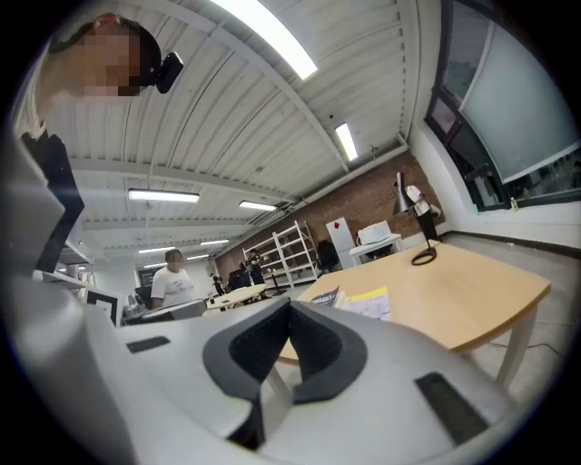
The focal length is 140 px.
How far back from the lens is the point at (321, 199)? Answer: Estimated at 4.34m.
Give a pixel on a dark book, and its distance along the optical axis in m. Answer: (329, 296), 0.57m
nearer the camera? the point at (238, 160) or the yellow book Answer: The yellow book is closest.
Depth to the point at (217, 212), please. Answer: I'd say 3.76m.
